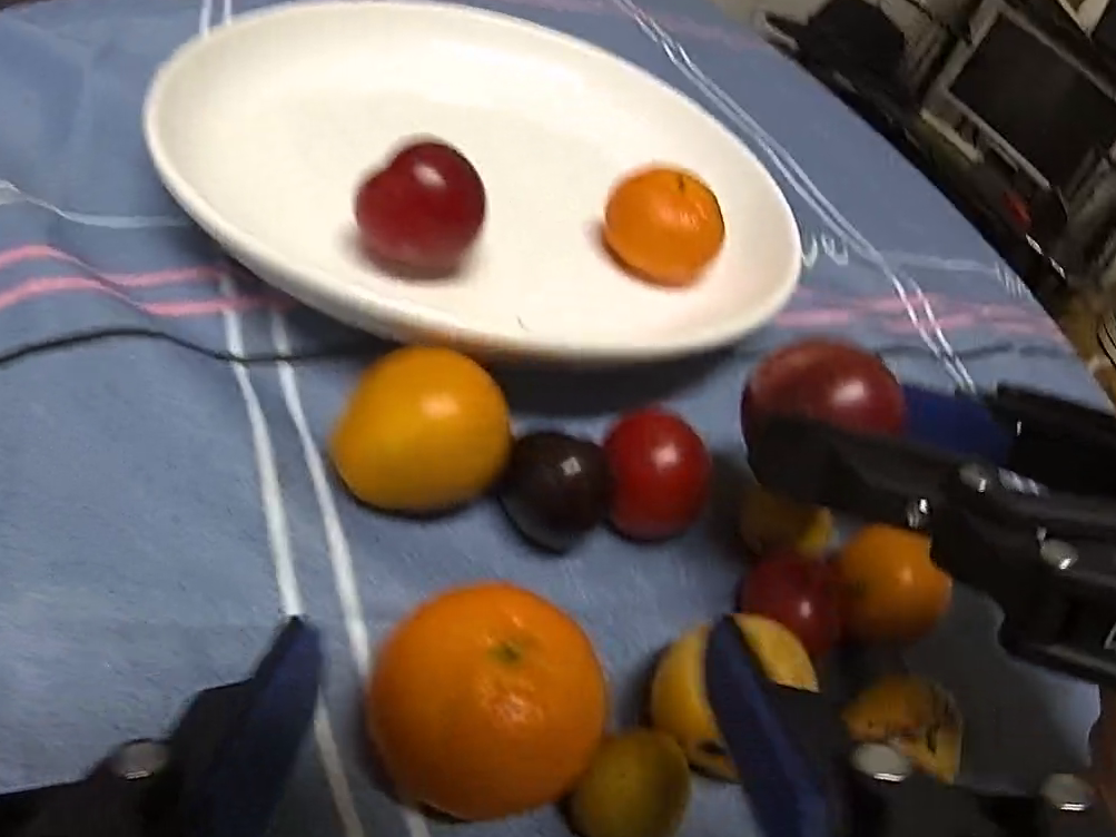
How long would a straight line from the white oval plate at (277, 109) to the red apple at (420, 210) be? Give it in mm. Answer in JSON. -> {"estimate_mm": 116}
Out of the red apple at (420, 210) and the white oval plate, which one is the farther away? Answer in JSON. -> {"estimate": "white oval plate"}
is the red apple at (420, 210) over 20mm wide
Answer in JSON. -> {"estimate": true}
